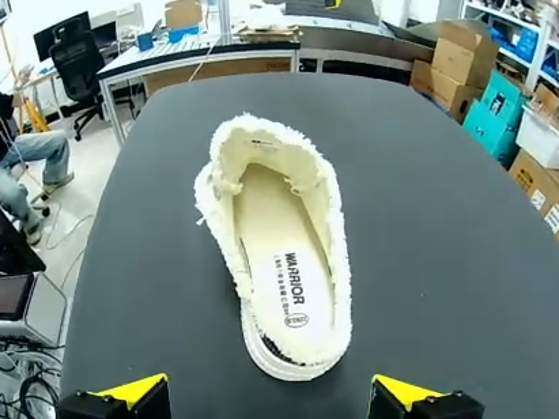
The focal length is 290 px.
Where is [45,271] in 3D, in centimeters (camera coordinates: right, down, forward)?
(-123.2, 25.0, 111.3)

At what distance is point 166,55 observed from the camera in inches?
43.61

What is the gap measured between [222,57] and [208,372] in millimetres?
1304

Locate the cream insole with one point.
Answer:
(290,265)

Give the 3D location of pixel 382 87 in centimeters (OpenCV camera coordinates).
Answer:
(26.7, -33.1, 67.3)

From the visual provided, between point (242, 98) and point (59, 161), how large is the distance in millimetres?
1678

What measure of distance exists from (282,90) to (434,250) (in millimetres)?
460

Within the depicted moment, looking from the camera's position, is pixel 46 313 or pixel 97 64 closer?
pixel 46 313

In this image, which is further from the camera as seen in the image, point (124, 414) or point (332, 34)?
point (332, 34)

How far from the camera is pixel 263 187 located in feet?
0.811

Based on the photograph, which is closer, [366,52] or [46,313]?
[46,313]

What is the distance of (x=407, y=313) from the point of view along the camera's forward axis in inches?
8.79

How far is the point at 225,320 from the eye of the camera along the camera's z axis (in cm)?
21.4

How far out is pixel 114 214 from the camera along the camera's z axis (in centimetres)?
30.1

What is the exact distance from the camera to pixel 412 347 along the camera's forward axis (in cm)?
20.0

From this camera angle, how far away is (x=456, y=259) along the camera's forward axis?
0.896 ft

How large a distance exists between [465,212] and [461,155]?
0.598 feet

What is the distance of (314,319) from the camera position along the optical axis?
0.173m
